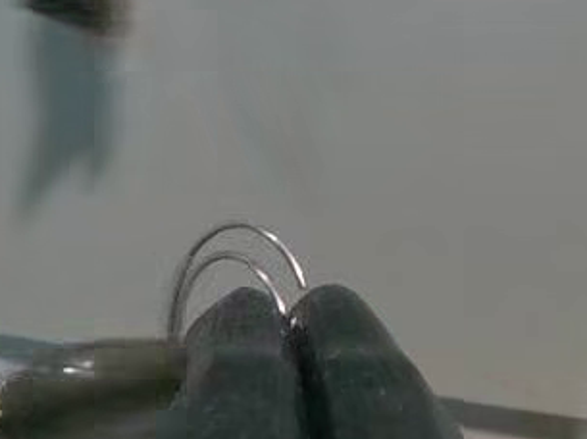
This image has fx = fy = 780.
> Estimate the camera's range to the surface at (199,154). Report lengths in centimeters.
Estimated at 21.5 cm.
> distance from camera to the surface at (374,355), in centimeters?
Maybe 7.8 cm.
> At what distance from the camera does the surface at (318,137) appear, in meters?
Around 0.204 m.
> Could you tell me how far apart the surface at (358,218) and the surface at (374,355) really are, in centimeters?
roughly 13.1 cm
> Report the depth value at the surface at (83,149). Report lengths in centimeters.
About 22.3 cm from the camera.
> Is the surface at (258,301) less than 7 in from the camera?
Yes.
